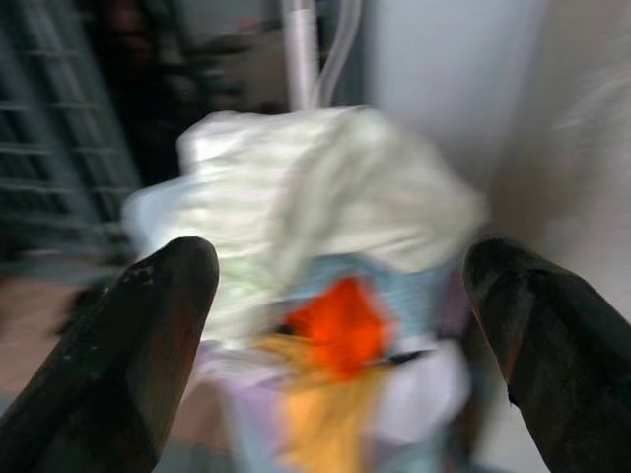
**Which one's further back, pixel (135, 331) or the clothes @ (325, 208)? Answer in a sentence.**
My answer is the clothes @ (325, 208).

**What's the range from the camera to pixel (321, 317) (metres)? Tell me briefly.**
Depth: 0.360 m.

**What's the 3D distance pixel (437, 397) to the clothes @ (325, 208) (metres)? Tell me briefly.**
Around 0.208 m, point to point.

